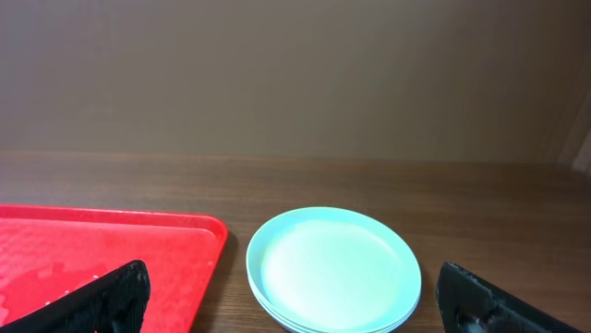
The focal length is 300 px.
<question>How far is the pale mint-white plate at (333, 269) from my fingertips, in inches?</question>
<answer>9.9in</answer>
<question>Test item: indicate whether the tray at (65, 244) is located left or right of the gripper.</question>
<answer>Left</answer>
<question>what's the forward distance to the tray at (65, 244) from the fingertips along the gripper's pointing direction
I need it in inches.</question>
<answer>8.8in</answer>
